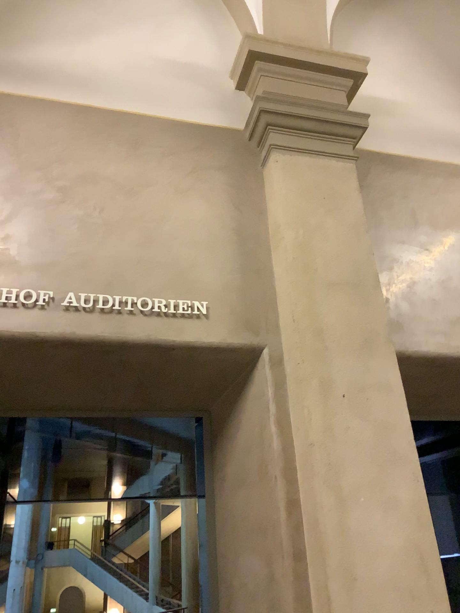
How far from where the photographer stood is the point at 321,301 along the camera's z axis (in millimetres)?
2604

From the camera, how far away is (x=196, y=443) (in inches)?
116

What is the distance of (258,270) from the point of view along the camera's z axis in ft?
9.25

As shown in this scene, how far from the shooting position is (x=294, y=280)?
8.66 ft

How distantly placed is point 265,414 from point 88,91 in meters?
2.18

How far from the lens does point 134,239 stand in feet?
8.87

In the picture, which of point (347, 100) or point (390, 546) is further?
point (347, 100)

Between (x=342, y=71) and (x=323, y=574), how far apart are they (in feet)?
9.65

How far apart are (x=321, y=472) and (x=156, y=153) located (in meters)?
1.98

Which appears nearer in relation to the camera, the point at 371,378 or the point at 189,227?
the point at 371,378

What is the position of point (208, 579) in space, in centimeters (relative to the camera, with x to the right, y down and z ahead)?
(-11, 149, 273)

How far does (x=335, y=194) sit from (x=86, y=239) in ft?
4.71

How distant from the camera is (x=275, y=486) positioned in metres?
2.31

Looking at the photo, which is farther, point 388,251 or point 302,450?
point 388,251

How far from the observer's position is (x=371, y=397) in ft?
7.97

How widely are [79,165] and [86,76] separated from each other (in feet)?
2.33

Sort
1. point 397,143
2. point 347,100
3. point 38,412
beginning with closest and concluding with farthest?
1. point 38,412
2. point 347,100
3. point 397,143

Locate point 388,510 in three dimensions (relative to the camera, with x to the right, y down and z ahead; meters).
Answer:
(0.68, 0.90, 2.20)

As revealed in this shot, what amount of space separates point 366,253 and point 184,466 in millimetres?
1596

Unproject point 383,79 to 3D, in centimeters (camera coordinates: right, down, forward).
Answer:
(120, -173, 399)

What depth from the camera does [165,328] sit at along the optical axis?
2523mm

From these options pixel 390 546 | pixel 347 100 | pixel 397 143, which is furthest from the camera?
pixel 397 143

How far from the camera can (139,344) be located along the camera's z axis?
2467 mm
